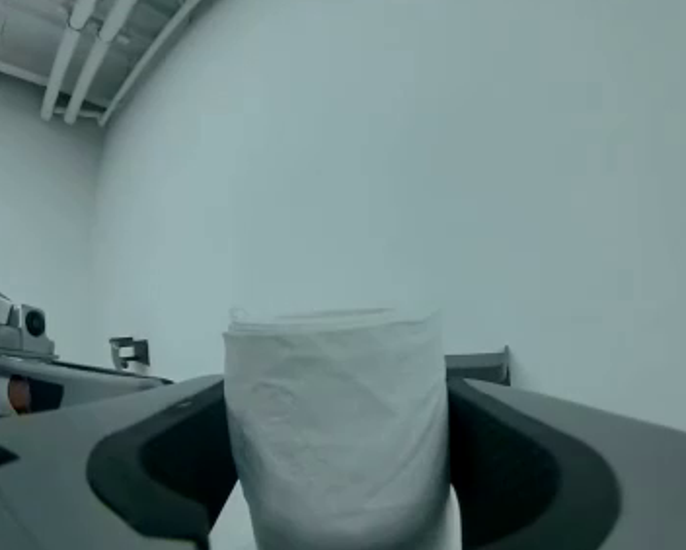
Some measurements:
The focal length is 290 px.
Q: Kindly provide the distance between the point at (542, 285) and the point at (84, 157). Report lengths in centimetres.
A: 276.1 centimetres
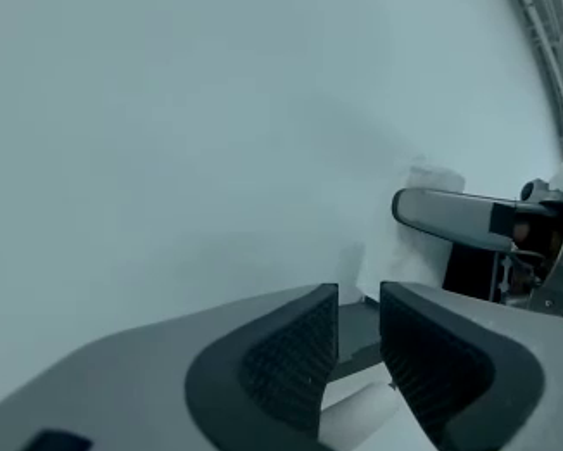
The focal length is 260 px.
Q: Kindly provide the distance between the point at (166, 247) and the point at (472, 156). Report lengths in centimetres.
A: 58.3 centimetres
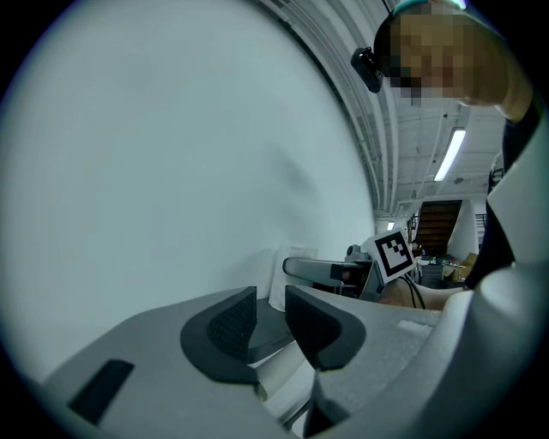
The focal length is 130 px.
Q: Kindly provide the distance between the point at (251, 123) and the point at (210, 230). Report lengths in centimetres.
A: 20.3 centimetres
